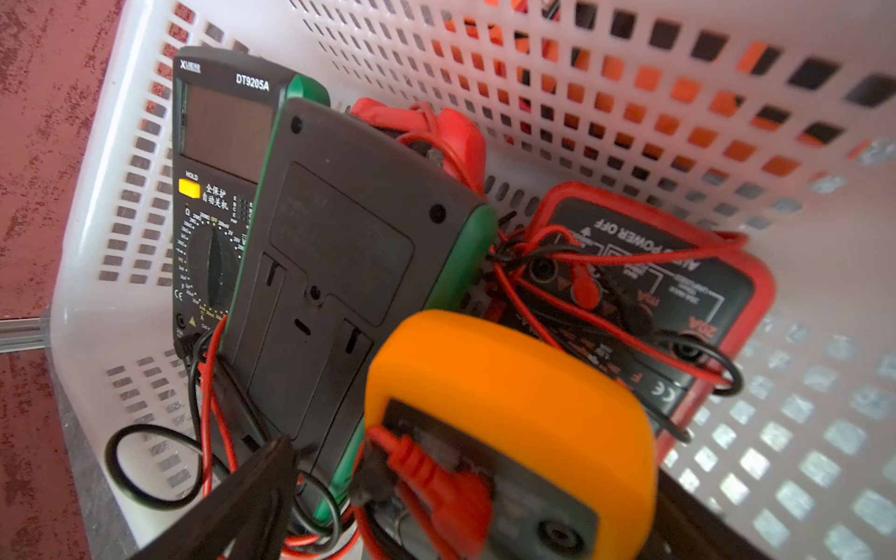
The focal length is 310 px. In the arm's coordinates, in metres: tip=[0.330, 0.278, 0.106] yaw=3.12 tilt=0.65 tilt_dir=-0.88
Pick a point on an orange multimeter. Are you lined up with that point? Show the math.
Orange multimeter: at (509, 379)
Spot straight below the gripper: (444, 453)
Error right in the picture ≈ 0.025 m
Error up in the picture ≈ 0.030 m
Picture right, in the arm's axes = (cos(yaw), sin(yaw)) = (cos(3.12), sin(3.12)) = (-1.000, 0.022)
Picture up, in the arm's axes = (-sin(yaw), cos(yaw)) = (-0.022, -1.000)
Move = error right * picture right + error up * picture up = 0.025 * (-1.000, 0.022) + 0.030 * (-0.022, -1.000) = (-0.026, -0.029) m
Goal = tip + move = (0.330, 0.278) + (-0.026, -0.029) = (0.304, 0.249) m
Length of the move = sqrt((-0.026)^2 + (-0.029)^2) = 0.039 m
Lined up (within 0.02 m)? 0.039 >= 0.02, so no
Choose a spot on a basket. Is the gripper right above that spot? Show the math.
Basket: at (82, 290)
Spot straight below the gripper: (444, 453)
Error right in the picture ≈ -0.243 m
Error up in the picture ≈ 0.041 m
Picture right, in the arm's axes = (cos(yaw), sin(yaw)) = (cos(3.12), sin(3.12)) = (-1.000, 0.022)
Picture up, in the arm's axes = (-sin(yaw), cos(yaw)) = (-0.022, -1.000)
Move = error right * picture right + error up * picture up = -0.243 * (-1.000, 0.022) + 0.041 * (-0.022, -1.000) = (0.242, -0.046) m
Goal = tip + move = (0.330, 0.278) + (0.242, -0.046) = (0.572, 0.232) m
Length of the move = sqrt(0.242^2 + (-0.046)^2) = 0.246 m
Lined up (within 0.02 m)? 0.246 >= 0.02, so no
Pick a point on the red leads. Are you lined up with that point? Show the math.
Red leads: at (206, 411)
Spot straight below the gripper: (444, 453)
Error right in the picture ≈ -0.105 m
Error up in the picture ≈ -0.003 m
Picture right, in the arm's axes = (cos(yaw), sin(yaw)) = (cos(3.12), sin(3.12)) = (-1.000, 0.022)
Picture up, in the arm's axes = (-sin(yaw), cos(yaw)) = (-0.022, -1.000)
Move = error right * picture right + error up * picture up = -0.105 * (-1.000, 0.022) + (-0.003) * (-0.022, -1.000) = (0.105, 0.001) m
Goal = tip + move = (0.330, 0.278) + (0.105, 0.001) = (0.435, 0.279) m
Length of the move = sqrt(0.105^2 + 0.001^2) = 0.105 m
Lined up (within 0.02 m)? 0.105 >= 0.02, so no
